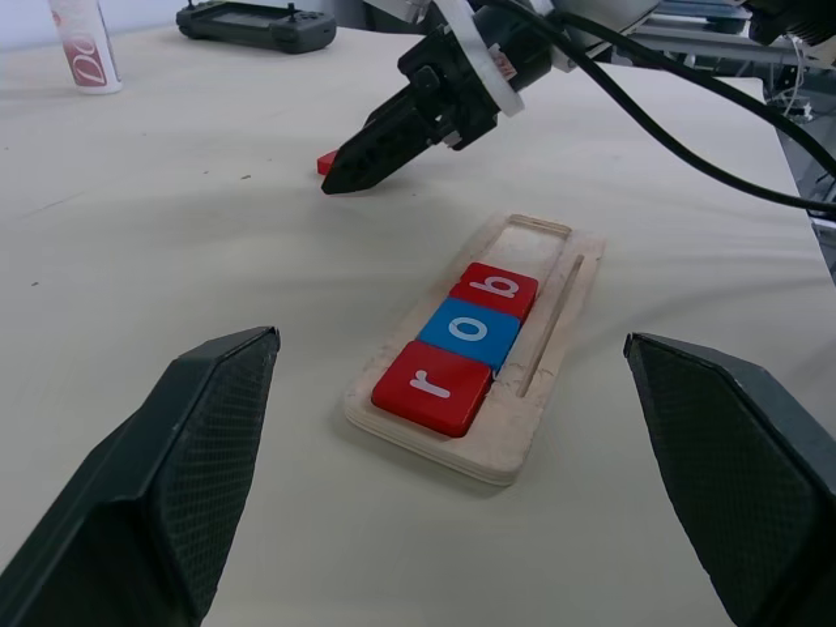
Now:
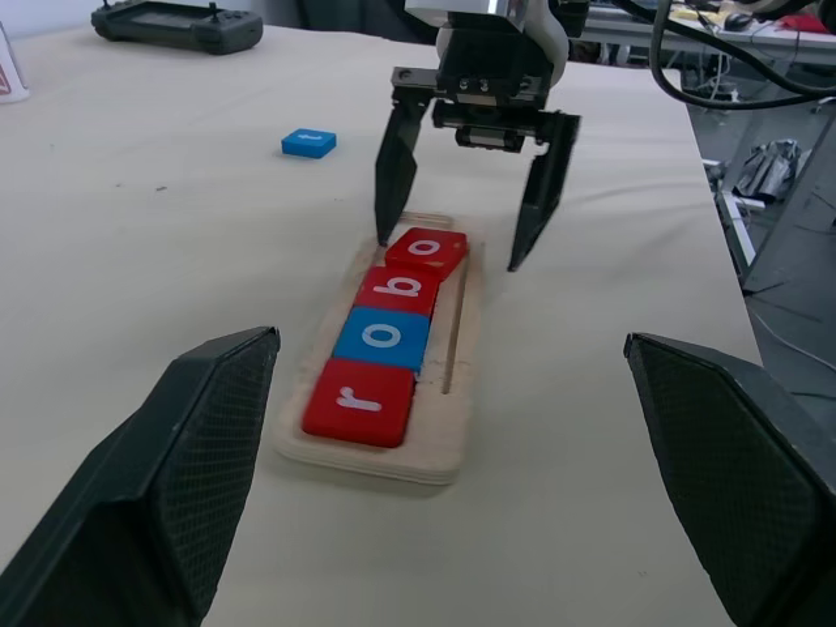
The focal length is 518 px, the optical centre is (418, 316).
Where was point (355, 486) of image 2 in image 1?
[417, 472]
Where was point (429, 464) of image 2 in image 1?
[489, 457]
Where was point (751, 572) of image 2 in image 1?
on the gripper
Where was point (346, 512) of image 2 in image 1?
[408, 496]
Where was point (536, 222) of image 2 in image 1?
moved
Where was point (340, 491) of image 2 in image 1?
[402, 476]
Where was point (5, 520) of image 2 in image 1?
hidden
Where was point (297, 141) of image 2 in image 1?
hidden
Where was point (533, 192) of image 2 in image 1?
moved
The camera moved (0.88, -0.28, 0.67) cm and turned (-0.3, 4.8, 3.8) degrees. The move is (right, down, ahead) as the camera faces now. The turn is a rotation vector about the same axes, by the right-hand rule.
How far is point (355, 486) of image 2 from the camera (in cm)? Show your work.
Match in image 1: (417, 472)
Lens distortion: small
Without the rotation = (417, 472) rotated by (0.3, -4.8, -3.8) degrees = (384, 471)
Parallax in x = 384 - 355 = 29 px
Pixels from centre = 384 - 418 = -34 px
Depth = (focal length · move right - pixels from centre · move ahead) / parallax = (518 · 0.88 - (-34) · 0.67) / 29 = (455.84 - (-22.78)) / 29 = 478.62 / 29 = 16.5 cm
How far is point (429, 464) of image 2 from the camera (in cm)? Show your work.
Match in image 1: (489, 457)
Lens distortion: small
Without the rotation = (489, 457) rotated by (0.3, -4.8, -3.8) degrees = (454, 449)
Parallax in x = 454 - 429 = 25 px
Pixels from centre = 454 - 418 = 36 px
Depth = (focal length · move right - pixels from centre · move ahead) / parallax = (518 · 0.88 - 36 · 0.67) / 25 = (455.84 - 24.12) / 25 = 431.72 / 25 = 17.3 cm
